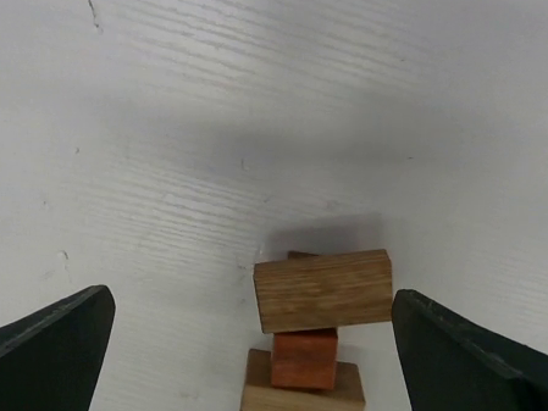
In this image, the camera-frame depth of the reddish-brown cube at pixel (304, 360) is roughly 21.5 centimeters.
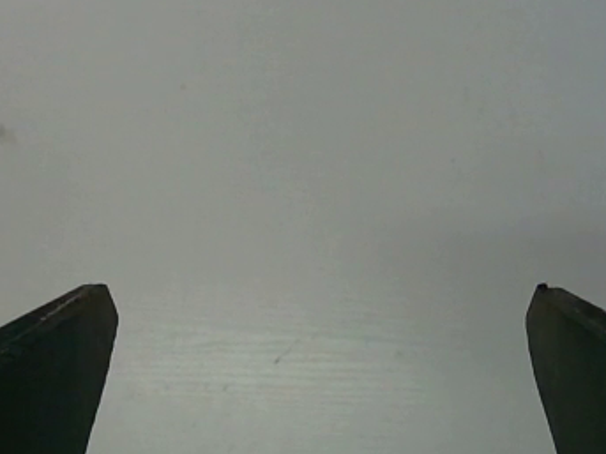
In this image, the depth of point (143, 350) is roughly 44.7 centimeters.
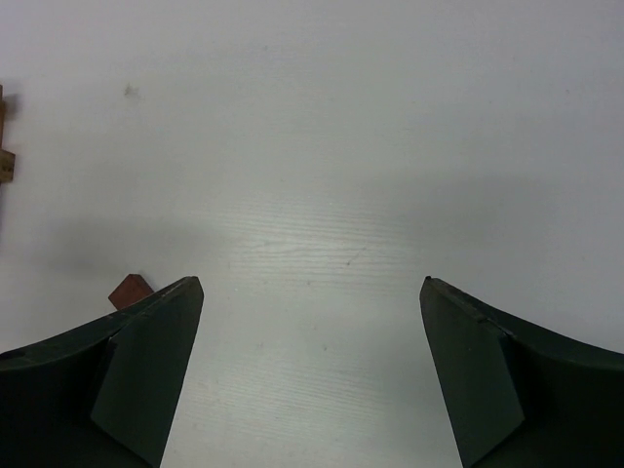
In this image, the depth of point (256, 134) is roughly 34.0 centimeters.
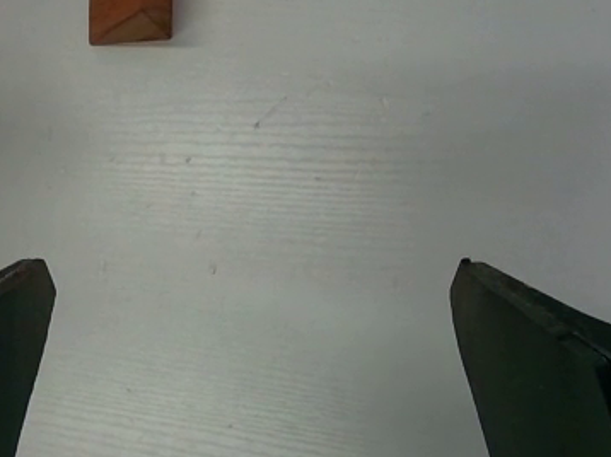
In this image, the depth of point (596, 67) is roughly 28.8 centimeters.
